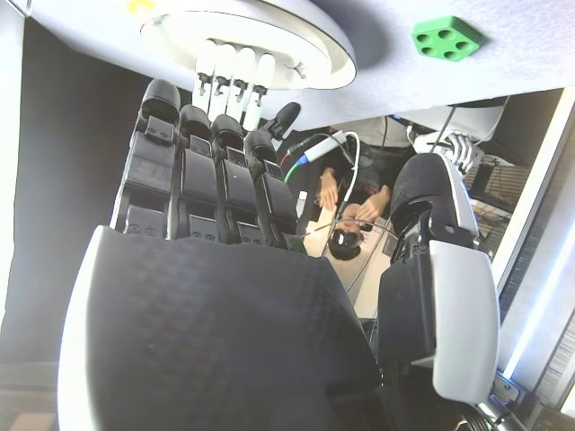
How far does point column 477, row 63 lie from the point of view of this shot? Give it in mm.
270 millimetres

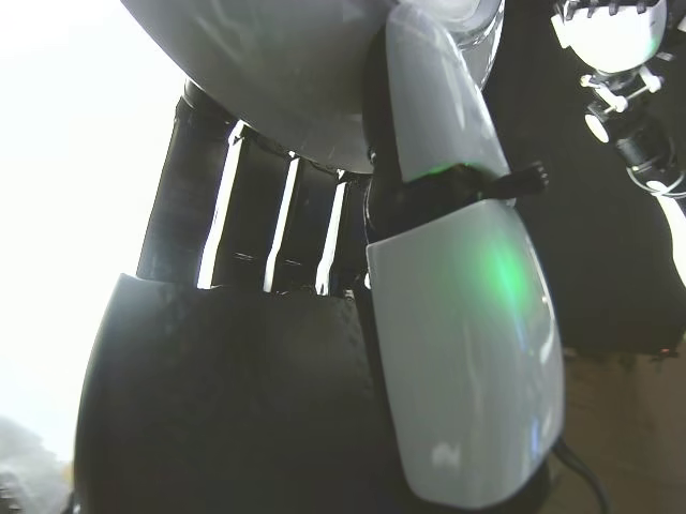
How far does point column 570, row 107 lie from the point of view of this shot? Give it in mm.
930 millimetres

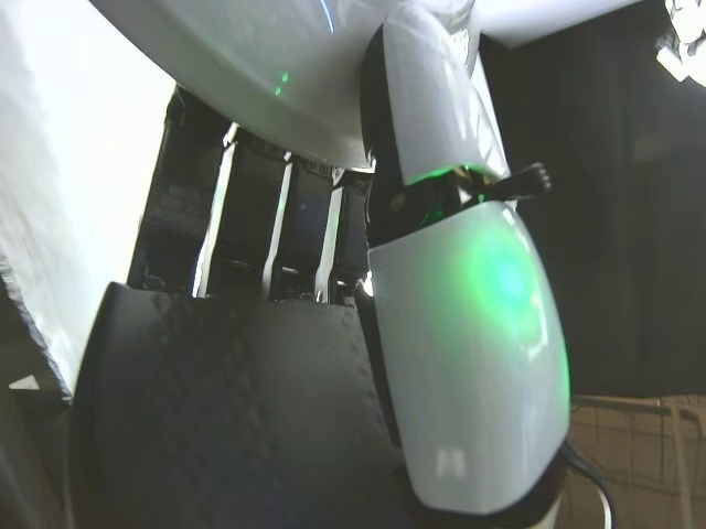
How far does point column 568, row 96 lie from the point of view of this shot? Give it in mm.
904 millimetres

